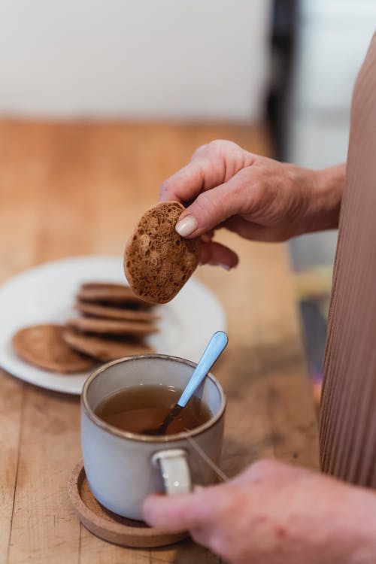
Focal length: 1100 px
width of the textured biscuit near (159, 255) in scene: 54 mm
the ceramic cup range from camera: 682 mm
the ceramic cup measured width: 92 mm
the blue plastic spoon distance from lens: 754 mm
